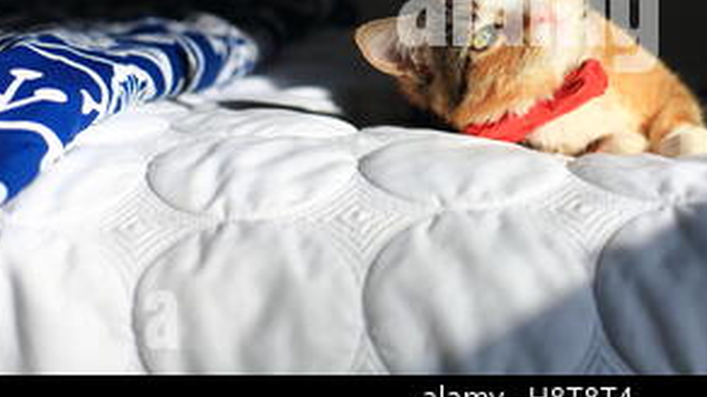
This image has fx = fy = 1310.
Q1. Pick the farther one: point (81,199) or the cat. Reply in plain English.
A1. Between point (81,199) and the cat, the object deeper in the scene is the cat.

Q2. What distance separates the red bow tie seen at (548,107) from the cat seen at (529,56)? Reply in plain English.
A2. The distance of the red bow tie seen at (548,107) from the cat seen at (529,56) is about 1.3 inches.

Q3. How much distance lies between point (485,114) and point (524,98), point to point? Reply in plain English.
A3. Point (485,114) and point (524,98) are 1.0 inches apart.

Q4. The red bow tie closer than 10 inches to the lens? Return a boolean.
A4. False

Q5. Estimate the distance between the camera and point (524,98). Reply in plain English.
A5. The camera depth at point (524,98) is 30.0 inches.

